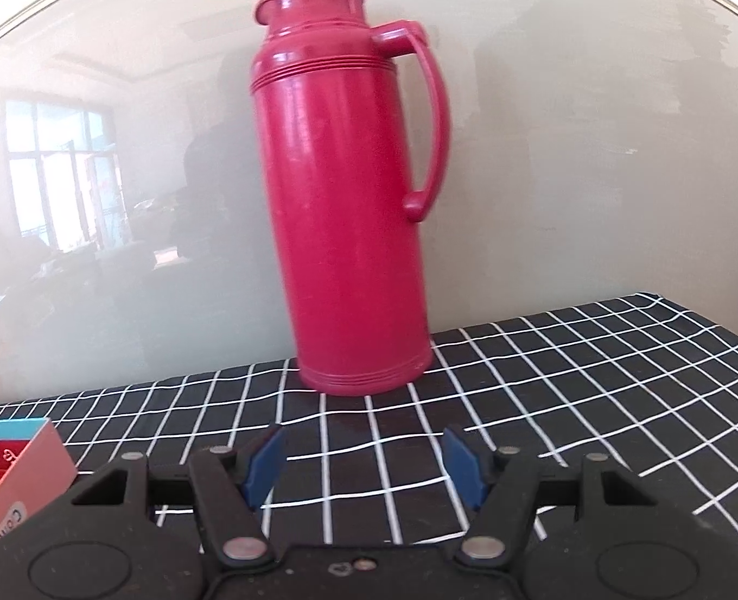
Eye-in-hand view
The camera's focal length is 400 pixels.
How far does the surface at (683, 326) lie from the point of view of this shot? Somewhere near 36.5 cm.
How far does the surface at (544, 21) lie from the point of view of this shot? Somewhere near 37.9 cm.
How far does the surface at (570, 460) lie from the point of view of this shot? Somewhere near 22.7 cm.
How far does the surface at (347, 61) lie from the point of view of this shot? Somewhere near 27.3 cm.
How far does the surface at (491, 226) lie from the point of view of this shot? Somewhere near 44.6 cm.
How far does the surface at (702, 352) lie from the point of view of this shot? Somewhere near 30.9 cm.
